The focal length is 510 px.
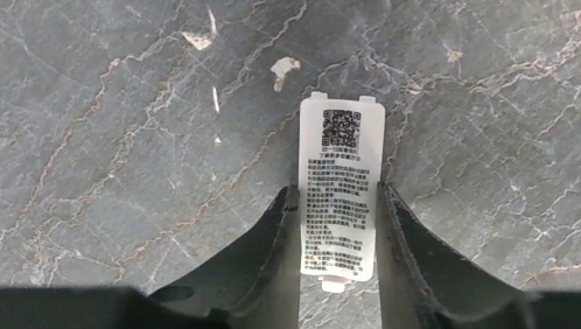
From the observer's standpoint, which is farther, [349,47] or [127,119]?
[127,119]

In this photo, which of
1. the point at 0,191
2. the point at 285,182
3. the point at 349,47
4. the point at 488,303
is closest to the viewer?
the point at 488,303

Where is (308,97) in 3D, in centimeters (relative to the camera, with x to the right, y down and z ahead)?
(0.5, -1.9, 14.3)

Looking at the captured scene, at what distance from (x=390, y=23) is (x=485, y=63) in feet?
0.091

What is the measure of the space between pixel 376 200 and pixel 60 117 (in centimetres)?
10.0

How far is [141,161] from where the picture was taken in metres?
0.164

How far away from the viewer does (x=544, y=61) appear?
124mm

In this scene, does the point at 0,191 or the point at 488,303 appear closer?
the point at 488,303

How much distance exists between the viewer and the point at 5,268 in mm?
197

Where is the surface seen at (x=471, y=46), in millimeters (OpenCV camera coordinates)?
(48, -31, 127)

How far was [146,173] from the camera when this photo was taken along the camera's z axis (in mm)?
165

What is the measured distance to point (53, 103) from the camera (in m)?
0.161

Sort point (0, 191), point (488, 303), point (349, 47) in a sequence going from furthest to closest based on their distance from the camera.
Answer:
point (0, 191)
point (349, 47)
point (488, 303)

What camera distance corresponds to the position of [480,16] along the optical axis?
0.404 ft

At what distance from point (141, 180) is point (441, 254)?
0.352 feet

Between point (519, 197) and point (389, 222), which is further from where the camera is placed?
point (519, 197)

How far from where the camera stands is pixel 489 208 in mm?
146

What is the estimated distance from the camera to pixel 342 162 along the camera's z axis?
0.147 metres

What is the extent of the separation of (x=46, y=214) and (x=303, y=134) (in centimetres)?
9.6

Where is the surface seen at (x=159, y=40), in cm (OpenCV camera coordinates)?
(-3.6, -3.5, 14.5)

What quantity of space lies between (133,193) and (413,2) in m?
0.106

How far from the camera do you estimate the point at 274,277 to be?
0.277 feet

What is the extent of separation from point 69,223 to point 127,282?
0.029 m
